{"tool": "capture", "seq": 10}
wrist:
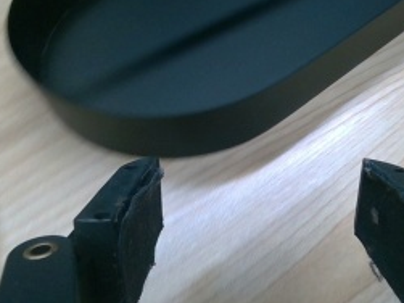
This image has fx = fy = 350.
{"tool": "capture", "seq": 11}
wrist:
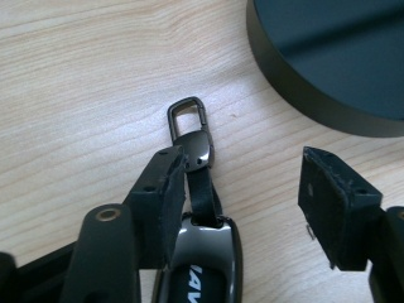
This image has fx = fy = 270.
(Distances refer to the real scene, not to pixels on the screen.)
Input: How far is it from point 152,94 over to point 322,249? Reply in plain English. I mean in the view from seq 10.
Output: Close to 10.7 centimetres.
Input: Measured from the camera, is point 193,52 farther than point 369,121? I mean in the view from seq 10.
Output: Yes.
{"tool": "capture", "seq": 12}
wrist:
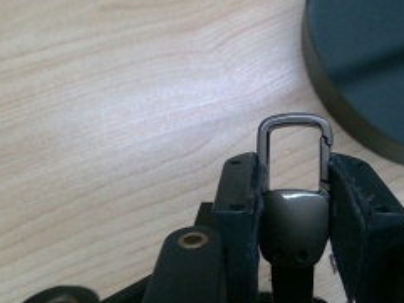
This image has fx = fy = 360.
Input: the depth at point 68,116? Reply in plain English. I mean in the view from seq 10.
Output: Maybe 15.1 centimetres.
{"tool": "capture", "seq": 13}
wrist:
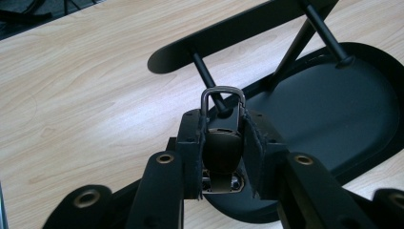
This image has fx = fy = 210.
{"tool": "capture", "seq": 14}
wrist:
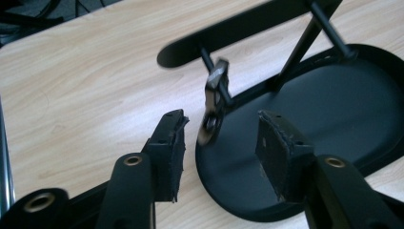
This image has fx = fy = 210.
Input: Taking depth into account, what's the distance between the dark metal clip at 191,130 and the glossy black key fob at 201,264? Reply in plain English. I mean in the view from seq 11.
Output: 7.1 centimetres
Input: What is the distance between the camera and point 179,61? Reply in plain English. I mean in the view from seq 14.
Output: Roughly 12.1 centimetres from the viewpoint.
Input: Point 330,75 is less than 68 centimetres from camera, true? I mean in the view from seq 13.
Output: Yes.
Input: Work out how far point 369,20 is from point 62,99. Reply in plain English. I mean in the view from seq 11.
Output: ~19.2 centimetres
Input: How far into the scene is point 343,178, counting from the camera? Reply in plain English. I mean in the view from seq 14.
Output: Maybe 6.0 centimetres.
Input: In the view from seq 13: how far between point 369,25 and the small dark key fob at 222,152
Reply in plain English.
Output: That's roughly 36.0 centimetres.
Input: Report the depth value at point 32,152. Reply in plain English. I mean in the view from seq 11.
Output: Roughly 15.9 centimetres.
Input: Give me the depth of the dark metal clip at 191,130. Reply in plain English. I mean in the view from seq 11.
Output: Roughly 15.6 centimetres from the viewpoint.
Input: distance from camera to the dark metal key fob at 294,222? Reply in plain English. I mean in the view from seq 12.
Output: 8.7 centimetres or so.
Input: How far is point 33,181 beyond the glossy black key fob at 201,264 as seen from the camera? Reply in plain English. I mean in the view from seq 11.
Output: By about 2.6 centimetres.
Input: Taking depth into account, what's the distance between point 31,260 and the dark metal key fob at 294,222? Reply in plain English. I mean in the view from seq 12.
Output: ~16.1 centimetres
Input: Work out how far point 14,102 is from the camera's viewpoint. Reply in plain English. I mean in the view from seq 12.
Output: That's 21.7 centimetres.
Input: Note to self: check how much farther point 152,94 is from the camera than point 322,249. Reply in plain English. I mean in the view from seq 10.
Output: It's 5.0 centimetres deeper.
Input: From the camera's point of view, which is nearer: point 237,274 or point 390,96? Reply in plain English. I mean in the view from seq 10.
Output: That would be point 237,274.
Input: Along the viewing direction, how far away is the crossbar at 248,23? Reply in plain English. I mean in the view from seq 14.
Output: About 11.7 centimetres.
